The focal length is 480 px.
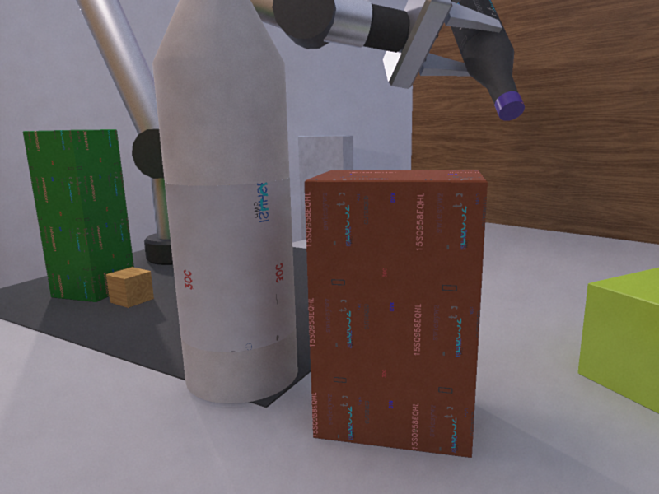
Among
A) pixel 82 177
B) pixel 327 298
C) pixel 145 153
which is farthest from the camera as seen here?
pixel 145 153

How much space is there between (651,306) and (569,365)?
0.09 metres

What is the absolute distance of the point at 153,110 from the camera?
26.33 inches

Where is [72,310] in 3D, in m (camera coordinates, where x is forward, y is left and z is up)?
(0.528, 0.283, -0.070)

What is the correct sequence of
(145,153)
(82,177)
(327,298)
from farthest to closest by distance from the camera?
(145,153) > (82,177) > (327,298)

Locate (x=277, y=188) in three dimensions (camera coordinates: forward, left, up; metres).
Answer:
(0.326, 0.035, 0.039)

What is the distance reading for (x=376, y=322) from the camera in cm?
27.5

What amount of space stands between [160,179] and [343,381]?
501mm

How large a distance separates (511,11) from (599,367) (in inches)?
28.19

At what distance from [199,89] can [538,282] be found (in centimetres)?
47.0

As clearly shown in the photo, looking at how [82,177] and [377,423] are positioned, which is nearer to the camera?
[377,423]

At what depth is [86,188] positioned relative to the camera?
0.53 meters

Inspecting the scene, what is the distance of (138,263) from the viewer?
0.71 m

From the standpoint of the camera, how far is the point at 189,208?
31.2cm

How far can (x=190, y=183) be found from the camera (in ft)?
1.01

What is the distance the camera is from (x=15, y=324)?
0.50m

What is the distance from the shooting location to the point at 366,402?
0.29m

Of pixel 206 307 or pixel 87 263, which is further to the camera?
pixel 87 263

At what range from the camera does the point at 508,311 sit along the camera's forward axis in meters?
0.50

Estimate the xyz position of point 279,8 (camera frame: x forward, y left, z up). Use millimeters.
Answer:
(529, 55, 263)

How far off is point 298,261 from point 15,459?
0.45 meters

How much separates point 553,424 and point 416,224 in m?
0.17
